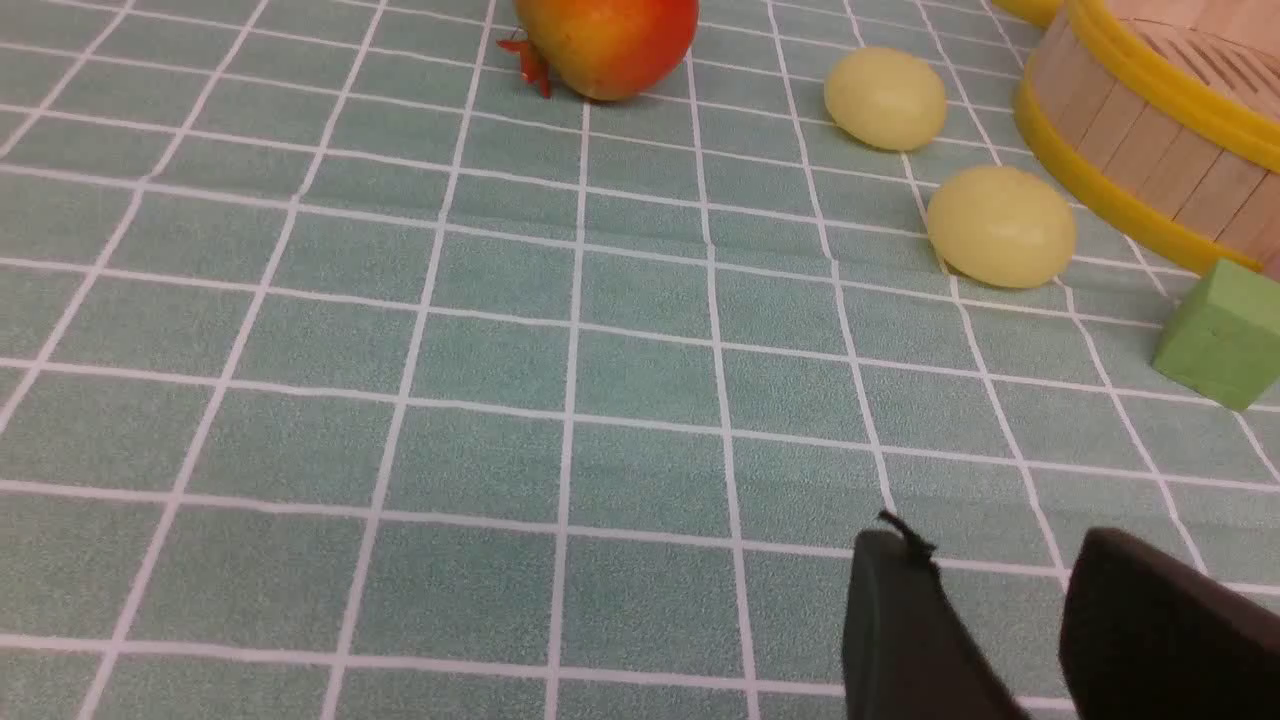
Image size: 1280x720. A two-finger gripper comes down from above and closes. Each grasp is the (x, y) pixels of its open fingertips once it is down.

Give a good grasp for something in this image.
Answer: [[895, 247], [1078, 253]]

